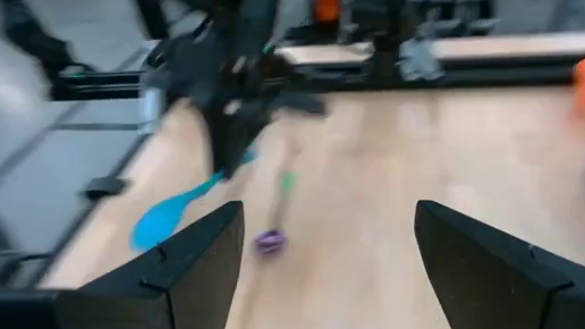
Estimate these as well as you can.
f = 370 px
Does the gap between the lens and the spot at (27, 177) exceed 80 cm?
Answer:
yes
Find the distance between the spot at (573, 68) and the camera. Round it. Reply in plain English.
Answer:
Estimated at 52 cm.
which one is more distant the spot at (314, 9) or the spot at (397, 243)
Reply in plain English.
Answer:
The spot at (314, 9) is further.
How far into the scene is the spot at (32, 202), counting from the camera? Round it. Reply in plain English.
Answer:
Close to 172 cm.
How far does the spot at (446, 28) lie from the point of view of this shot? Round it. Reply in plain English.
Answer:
That's 197 cm.
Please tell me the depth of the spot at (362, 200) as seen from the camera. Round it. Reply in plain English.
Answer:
It's 41 cm away.
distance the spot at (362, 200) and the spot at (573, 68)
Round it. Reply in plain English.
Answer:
I get 39 cm.
